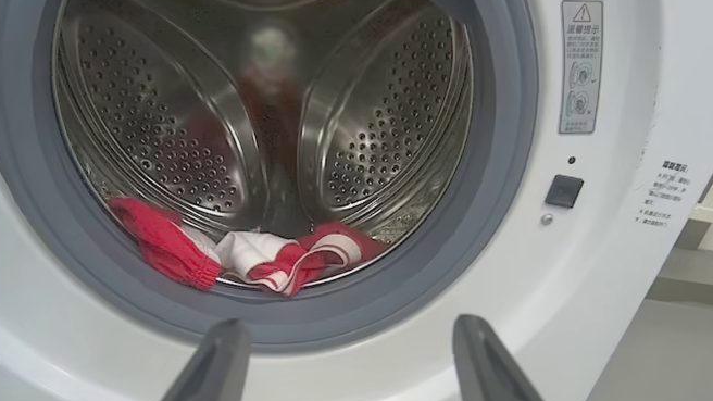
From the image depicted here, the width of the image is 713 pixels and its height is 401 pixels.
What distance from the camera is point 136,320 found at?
1.164 ft

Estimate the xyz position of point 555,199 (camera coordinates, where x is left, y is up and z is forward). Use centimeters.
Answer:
(-13.2, 0.0, 35.9)

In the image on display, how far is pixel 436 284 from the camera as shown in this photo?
0.37 meters

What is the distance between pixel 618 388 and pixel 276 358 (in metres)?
0.76

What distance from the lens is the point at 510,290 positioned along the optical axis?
38.4 centimetres

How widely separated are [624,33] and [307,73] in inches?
13.89

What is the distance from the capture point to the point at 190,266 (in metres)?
0.39

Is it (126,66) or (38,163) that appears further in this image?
(126,66)

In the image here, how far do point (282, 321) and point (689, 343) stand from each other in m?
1.05

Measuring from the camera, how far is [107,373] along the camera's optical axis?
367 mm

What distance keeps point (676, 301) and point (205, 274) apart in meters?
1.24

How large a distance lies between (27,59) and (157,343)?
19.8 centimetres

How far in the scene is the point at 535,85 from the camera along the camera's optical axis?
0.32m

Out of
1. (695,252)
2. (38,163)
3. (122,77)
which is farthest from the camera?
(695,252)

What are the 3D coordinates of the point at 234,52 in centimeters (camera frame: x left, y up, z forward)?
(12.8, 15.4, 56.7)

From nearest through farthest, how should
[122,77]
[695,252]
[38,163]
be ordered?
[38,163], [122,77], [695,252]

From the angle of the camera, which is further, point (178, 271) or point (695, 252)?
point (695, 252)

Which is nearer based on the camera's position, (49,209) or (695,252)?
(49,209)

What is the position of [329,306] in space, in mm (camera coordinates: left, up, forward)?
(20, -78, 386)

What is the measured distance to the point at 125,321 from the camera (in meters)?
0.36

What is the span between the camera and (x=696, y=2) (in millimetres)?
300

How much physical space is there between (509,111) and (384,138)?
318 millimetres

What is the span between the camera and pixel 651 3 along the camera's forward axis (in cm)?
30.1
